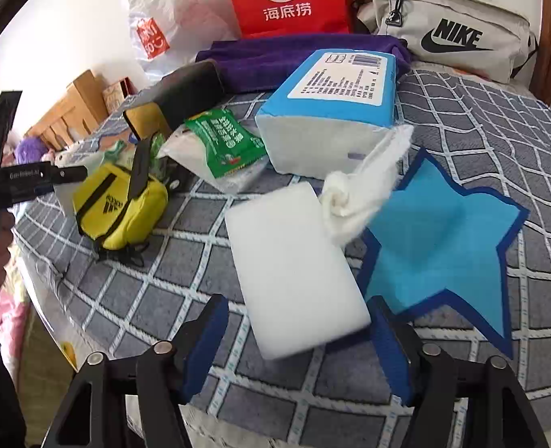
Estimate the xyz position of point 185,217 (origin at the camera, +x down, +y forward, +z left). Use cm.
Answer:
(-0.5, 18.8, 7.1)

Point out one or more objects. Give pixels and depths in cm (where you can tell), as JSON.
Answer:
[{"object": "crumpled white tissue", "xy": [357, 190]}, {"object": "white sponge block", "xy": [296, 271], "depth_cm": 10.9}]

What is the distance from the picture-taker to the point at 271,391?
10.3 cm

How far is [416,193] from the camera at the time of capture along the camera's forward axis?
0.15m

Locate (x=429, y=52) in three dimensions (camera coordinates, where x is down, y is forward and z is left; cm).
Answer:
(-31.1, 29.9, -26.1)

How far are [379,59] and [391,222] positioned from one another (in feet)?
0.54

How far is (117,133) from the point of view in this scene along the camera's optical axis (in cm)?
35.6

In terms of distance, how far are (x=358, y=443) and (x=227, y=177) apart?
0.625 feet

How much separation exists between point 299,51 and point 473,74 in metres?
0.33

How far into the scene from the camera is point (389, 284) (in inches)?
4.79

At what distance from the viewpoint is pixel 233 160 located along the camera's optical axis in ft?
0.65

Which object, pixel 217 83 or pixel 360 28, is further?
pixel 360 28

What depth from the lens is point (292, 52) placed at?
38.6 centimetres

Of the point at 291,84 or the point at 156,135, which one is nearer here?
the point at 291,84

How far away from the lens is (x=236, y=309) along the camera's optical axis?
0.14 meters

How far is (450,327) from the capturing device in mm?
96

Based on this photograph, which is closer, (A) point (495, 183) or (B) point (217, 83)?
(A) point (495, 183)

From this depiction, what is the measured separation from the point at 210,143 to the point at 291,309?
16.8 centimetres
